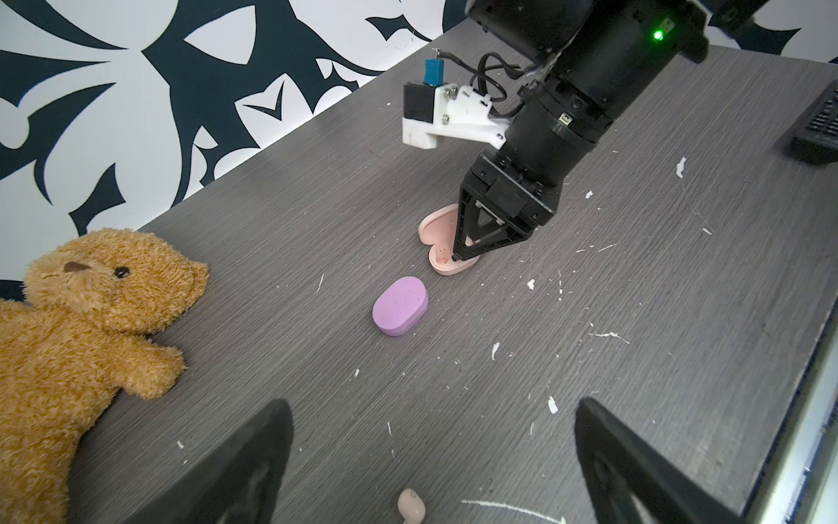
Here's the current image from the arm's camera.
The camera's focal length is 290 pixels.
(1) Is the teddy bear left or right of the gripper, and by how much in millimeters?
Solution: 322 mm left.
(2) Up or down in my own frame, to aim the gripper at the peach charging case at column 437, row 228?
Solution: Down.
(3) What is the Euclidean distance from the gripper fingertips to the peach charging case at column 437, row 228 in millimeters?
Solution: 231 mm.
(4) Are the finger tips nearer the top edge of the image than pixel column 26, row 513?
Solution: Yes.
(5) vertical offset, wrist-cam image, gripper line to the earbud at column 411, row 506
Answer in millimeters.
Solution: 164 mm down.
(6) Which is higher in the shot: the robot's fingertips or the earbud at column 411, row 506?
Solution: The robot's fingertips.
